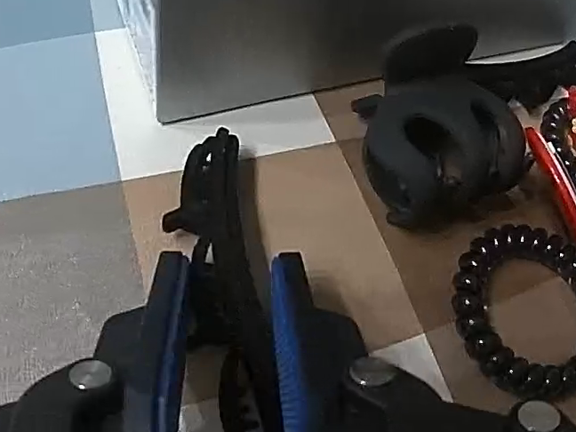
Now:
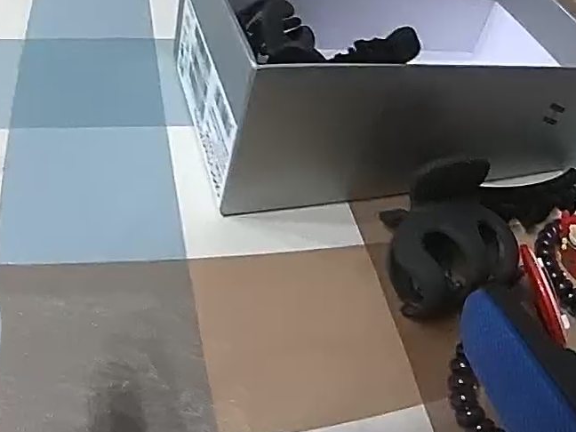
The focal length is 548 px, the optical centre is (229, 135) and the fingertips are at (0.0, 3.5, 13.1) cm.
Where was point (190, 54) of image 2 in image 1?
out of view
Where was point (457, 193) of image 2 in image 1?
[440, 70]
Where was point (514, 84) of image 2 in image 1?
out of view
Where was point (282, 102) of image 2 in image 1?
out of view
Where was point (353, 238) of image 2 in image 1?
[321, 136]
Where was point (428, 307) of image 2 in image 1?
[418, 212]
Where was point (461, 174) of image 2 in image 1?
[442, 45]
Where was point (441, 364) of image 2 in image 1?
[442, 282]
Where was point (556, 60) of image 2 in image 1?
out of view
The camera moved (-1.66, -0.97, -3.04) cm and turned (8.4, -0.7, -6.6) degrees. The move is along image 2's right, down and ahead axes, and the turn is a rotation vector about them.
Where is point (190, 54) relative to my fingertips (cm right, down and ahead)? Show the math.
In image 1: out of view, so can't triangulate
Estimated depth ≈ 21.7 cm
Right of the camera = (x - centre x) · depth / focal length = (190 - 229) · 21.7 / 548 = -1.5 cm
Down from the camera = (y - centre y) · depth / focal length = (54 - 135) · 21.7 / 548 = -3.2 cm
From the fingertips = (right, down, depth) - fingertips = (-1.5, -3.2, 21.7) - (0.0, 3.5, 13.1) = (-1.5, -6.7, 8.6) cm
Would closing now pinch that exact spot? no
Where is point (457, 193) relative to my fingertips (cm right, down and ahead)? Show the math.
In image 1: (440, 70)
Lens distortion: too large to triangulate
Estimated depth ≈ 17.3 cm
Right of the camera ≈ 7.7 cm
Down from the camera ≈ 2.0 cm
From the fingertips = (right, down, depth) - fingertips = (7.7, 2.0, 17.3) - (0.0, 3.5, 13.1) = (7.7, -1.5, 4.2) cm
Would closing now pinch that exact spot? no
